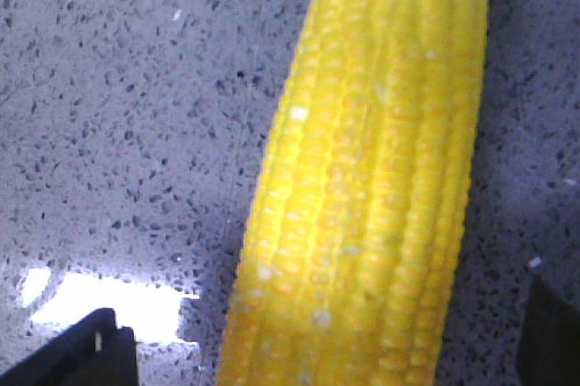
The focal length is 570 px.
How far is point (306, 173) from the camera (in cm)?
12.4
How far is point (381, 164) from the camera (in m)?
0.121
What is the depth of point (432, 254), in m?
0.124
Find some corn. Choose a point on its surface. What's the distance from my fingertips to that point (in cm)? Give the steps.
Where the fingertips would meet: at (327, 345), depth ≈ 11.7 cm
Corn: at (341, 295), depth ≈ 12.0 cm
Ahead = object depth − fingertip depth = 12.0 − 11.7 = 0.3 cm
Right of the fingertips ≈ 0.3 cm
Down from the fingertips ≈ -0.9 cm
Total distance = √(ahead² + right² + down²) = √(0.3² + 0.3² + (-0.9)²) = 1.0 cm
